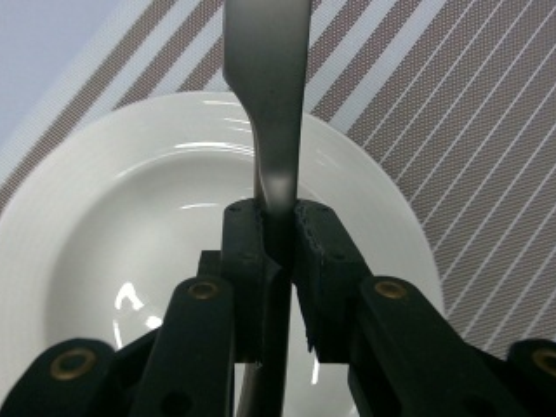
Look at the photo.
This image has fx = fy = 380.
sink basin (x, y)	sink basin not visible
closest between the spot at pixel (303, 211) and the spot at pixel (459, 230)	the spot at pixel (303, 211)
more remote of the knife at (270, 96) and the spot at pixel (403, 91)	the spot at pixel (403, 91)
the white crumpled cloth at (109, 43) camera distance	no white crumpled cloth in view
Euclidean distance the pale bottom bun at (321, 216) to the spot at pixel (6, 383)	not found
